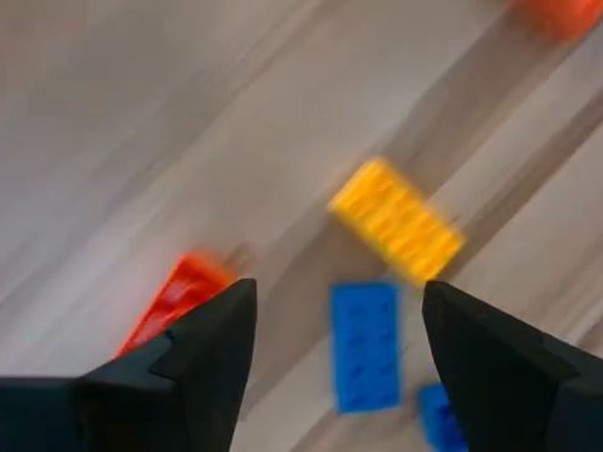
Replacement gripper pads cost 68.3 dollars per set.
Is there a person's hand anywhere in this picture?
No, there is no hand in the picture.
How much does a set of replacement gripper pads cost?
A set costs 68.3 dollars.
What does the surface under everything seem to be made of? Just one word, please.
Wood
Please tell me the depth of the yellow block located at column 396, row 235 as seen from the camera. Give it in meters.
0.202
How far into the scene is the red-orange block located at column 176, row 299, counting from the camera? Give it in meters.
0.200
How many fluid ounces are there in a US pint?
There are 16 fluid ounces in a US pint.
Depth reading at the blue block located at column 364, row 345? Give it in meters.
0.211
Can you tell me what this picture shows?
It is a blurry view of red, yellow and blue blocks on a wood-grain surface, with two black gripper fingers at the bottom.
